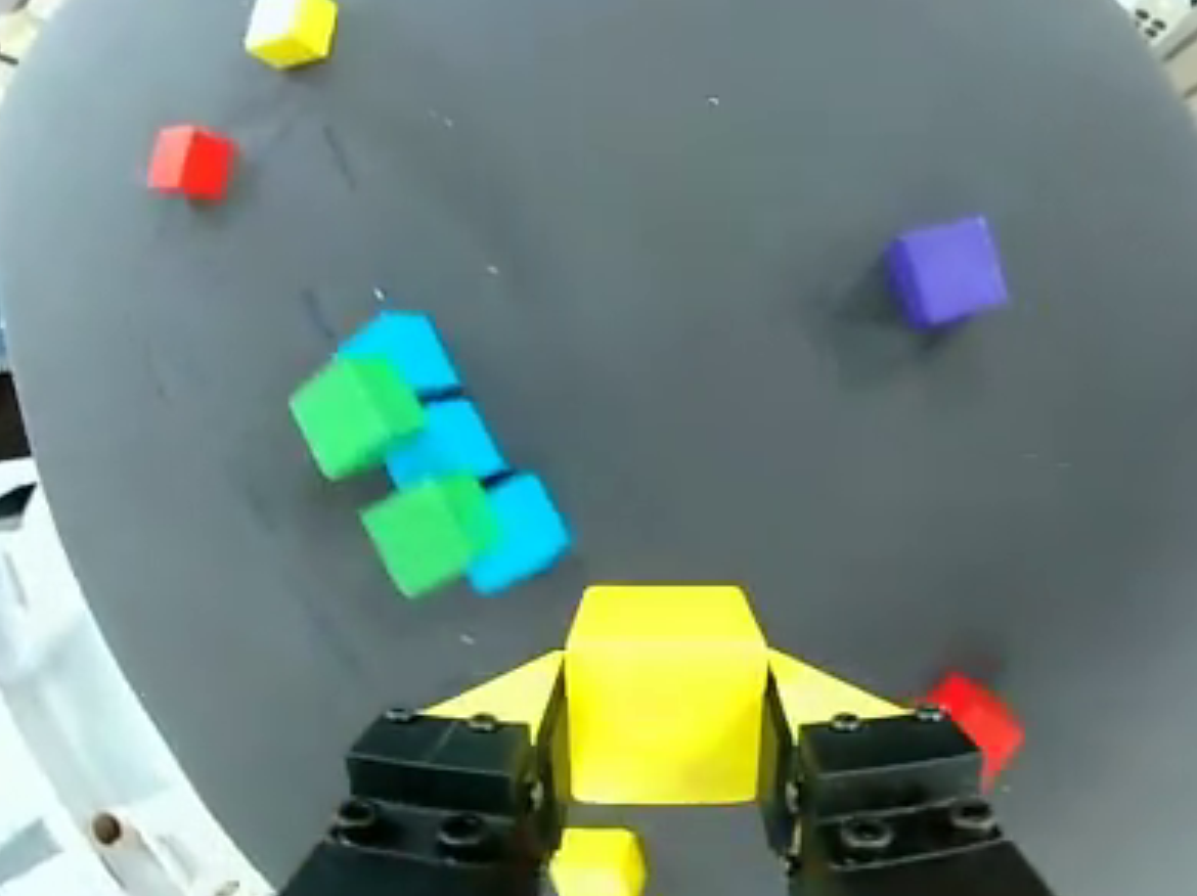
1. How wide is the green cube at x=431, y=526 where the fingers would close on it in cm? Digits only.
2.9
2. Please compare the purple cube at x=943, y=265 and the red cube at x=191, y=158 and say which is nearer to the camera.
purple cube
3. Which of the two, the yellow cube at x=593, y=863 or the green cube at x=431, y=526, is further from the camera?
yellow cube
